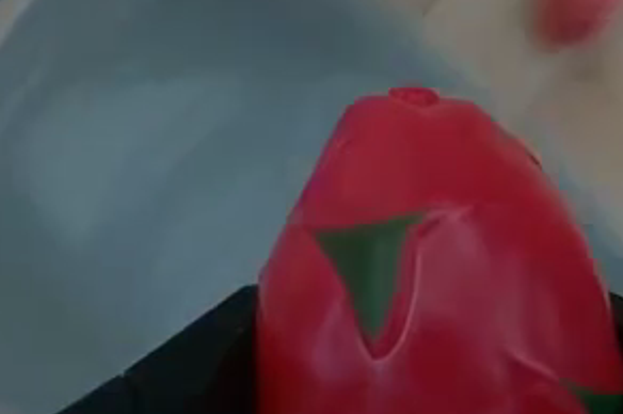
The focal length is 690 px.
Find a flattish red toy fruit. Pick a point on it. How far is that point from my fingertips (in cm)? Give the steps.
Where the fingertips would meet: at (423, 326), depth ≈ 11.0 cm
Flattish red toy fruit: at (442, 368), depth ≈ 7.7 cm
Ahead = object depth - fingertip depth = 7.7 - 11.0 = -3.3 cm
Right of the fingertips ≈ -0.1 cm
Down from the fingertips ≈ -0.1 cm
Straight-line distance = sqrt(ahead^2 + right^2 + down^2) = sqrt((-3.3)^2 + (-0.1)^2 + (-0.1)^2) = 3.3 cm
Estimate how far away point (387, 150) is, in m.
0.088
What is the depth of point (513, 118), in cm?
22.9
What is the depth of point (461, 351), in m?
0.077
